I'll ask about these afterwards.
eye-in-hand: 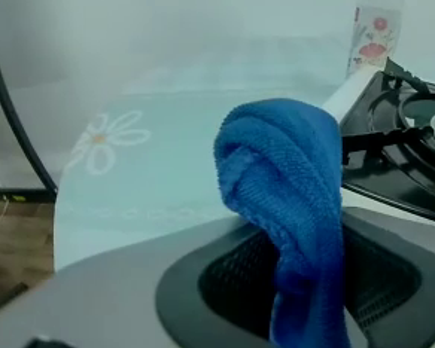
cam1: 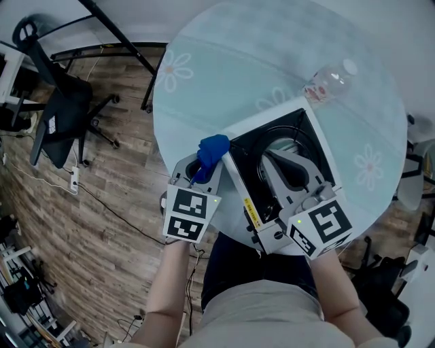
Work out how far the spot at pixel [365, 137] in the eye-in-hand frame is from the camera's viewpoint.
111 mm
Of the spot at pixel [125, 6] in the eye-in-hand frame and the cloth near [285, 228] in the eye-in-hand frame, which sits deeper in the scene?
the spot at pixel [125, 6] in the eye-in-hand frame
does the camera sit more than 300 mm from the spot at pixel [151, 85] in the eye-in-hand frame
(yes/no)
yes
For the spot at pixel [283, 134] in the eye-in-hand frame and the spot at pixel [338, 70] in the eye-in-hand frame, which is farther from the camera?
the spot at pixel [338, 70] in the eye-in-hand frame
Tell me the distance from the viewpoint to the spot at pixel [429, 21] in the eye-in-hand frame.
545 mm
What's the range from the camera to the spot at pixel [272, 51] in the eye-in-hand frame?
556 mm
